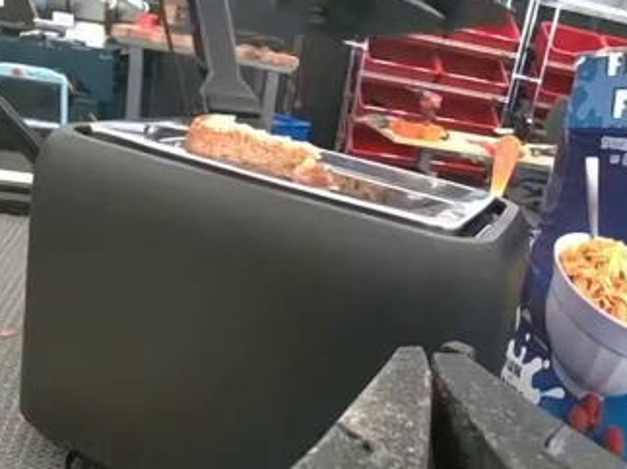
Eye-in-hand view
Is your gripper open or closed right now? The gripper at the bottom of the view looks closed, with its fingertips together.
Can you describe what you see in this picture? A dark toaster with a piece of bread in its slot stands beside a blue cereal package, with dark gripper fingers in the foreground and a workshop with red bins on shelves behind.
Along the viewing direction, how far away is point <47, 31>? 2349 mm
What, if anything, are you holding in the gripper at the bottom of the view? Nothing can be seen held between those fingers.
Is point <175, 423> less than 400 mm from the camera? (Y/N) Y
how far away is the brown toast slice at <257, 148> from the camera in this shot 273 mm
